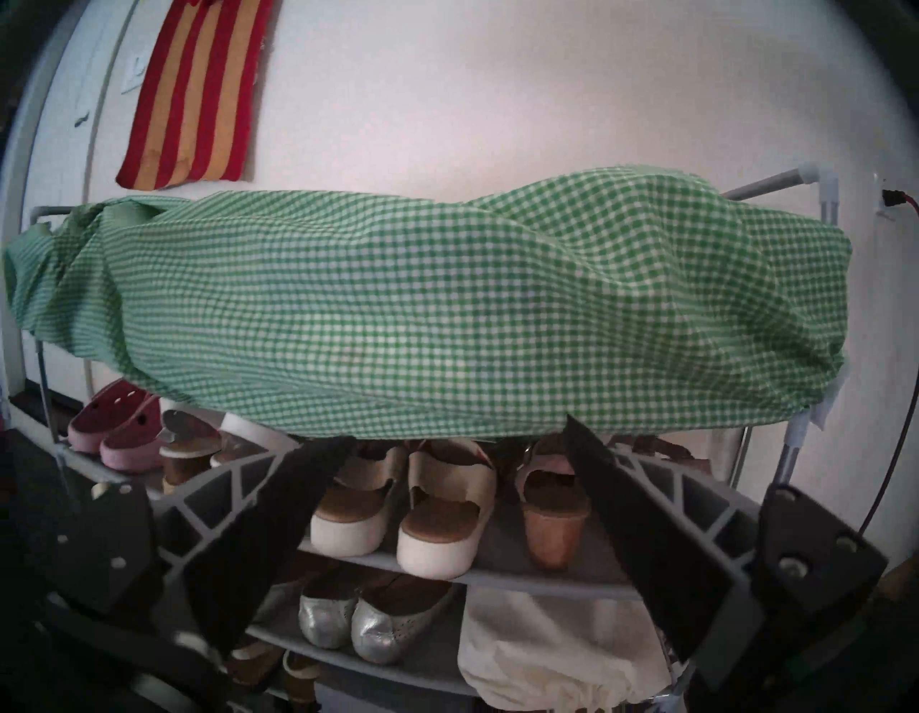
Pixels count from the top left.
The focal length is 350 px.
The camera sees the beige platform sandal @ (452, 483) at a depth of 13 in.
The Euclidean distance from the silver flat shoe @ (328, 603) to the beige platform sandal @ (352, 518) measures 7 in.
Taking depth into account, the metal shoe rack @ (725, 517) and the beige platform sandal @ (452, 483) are 11 in apart.
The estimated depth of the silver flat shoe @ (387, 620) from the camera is 13 in.
